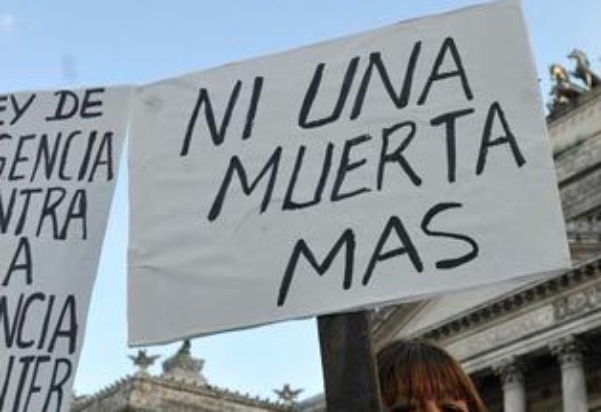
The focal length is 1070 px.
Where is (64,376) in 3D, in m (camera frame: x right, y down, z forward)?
(-0.97, 0.70, 4.49)

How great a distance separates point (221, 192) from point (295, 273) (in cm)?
48

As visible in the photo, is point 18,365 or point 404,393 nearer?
point 404,393

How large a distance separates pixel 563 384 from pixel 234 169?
28.6 meters

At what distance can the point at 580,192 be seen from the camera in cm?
3719

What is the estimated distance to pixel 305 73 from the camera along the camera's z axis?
3529mm

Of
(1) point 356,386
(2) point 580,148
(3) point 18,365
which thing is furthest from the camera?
(2) point 580,148

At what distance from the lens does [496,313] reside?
33515 mm

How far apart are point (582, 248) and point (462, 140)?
2859 cm

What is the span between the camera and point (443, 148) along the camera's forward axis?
10.6 ft

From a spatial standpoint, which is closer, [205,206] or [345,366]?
[345,366]

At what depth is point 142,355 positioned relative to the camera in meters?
57.0

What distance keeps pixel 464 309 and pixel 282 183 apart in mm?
32077

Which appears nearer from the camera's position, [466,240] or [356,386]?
[356,386]

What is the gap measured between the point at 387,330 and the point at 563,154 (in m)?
9.62

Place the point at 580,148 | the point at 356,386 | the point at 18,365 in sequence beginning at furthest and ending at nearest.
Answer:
the point at 580,148 > the point at 18,365 > the point at 356,386

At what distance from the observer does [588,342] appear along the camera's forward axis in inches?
1217

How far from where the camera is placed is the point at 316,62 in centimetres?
352

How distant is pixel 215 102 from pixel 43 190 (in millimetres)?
1549

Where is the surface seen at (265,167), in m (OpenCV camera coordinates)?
(-0.11, -0.12, 3.41)

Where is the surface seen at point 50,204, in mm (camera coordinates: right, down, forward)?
(-1099, -6, 4866)

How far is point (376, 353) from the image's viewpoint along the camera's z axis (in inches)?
115

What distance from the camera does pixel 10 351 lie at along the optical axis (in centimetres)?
460
